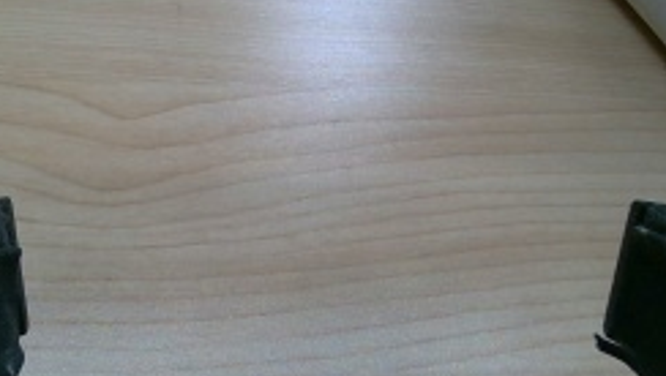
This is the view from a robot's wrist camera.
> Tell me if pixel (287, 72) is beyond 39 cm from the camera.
no
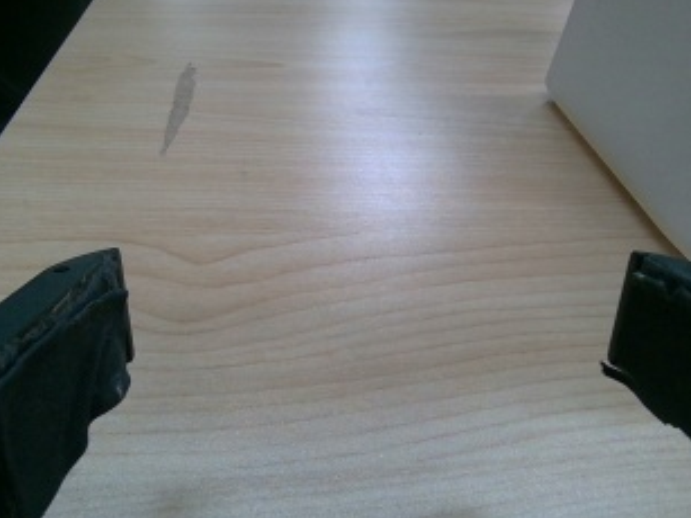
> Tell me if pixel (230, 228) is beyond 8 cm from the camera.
yes
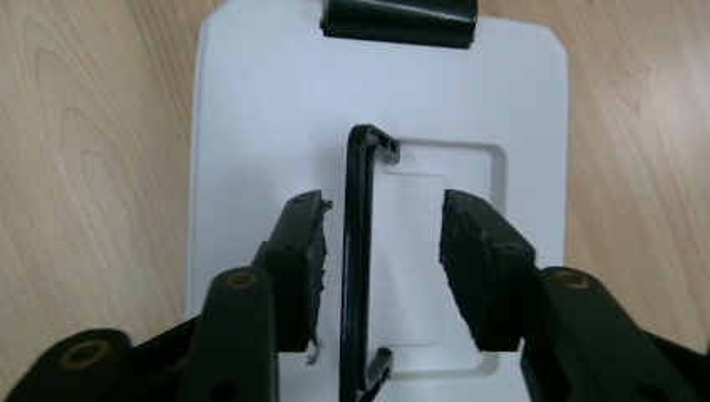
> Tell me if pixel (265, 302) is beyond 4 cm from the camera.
yes
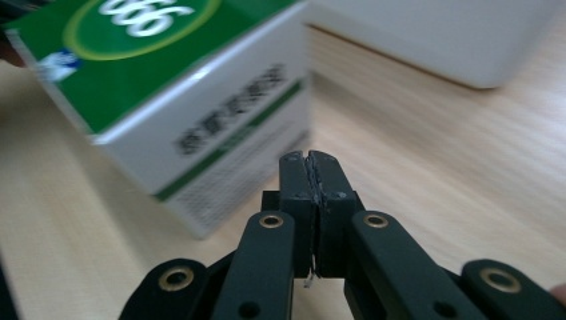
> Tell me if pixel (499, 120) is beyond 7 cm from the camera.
yes
